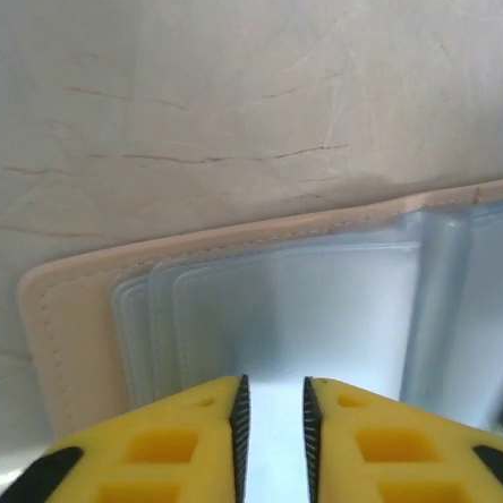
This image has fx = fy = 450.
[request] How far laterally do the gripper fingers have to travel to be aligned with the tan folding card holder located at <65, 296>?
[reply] left by 38 mm
